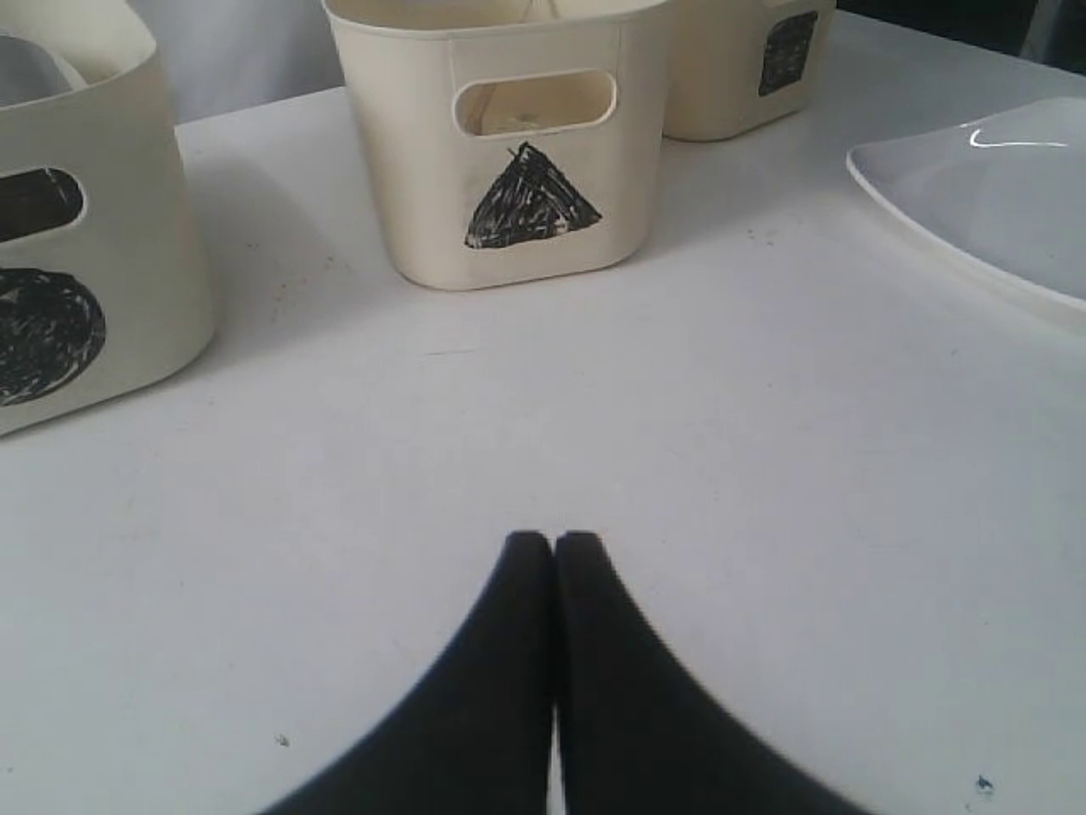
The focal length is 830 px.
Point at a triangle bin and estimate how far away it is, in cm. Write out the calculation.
Pixel: (508, 219)
Opposite edges: (365, 145), (659, 145)
Apparent size = 659 - 365 = 294 px
Actual size ~ 15.5 cm
Distance from the camera = focal length * actual size / apparent size = 830 * 15.5 / 294 = 43.8 cm
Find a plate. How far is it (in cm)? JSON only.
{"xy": [1003, 194], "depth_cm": 53.6}
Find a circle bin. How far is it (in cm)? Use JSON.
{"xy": [100, 187], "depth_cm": 33.8}
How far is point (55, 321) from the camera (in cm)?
35.6
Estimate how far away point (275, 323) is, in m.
0.450
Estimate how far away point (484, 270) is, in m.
0.459
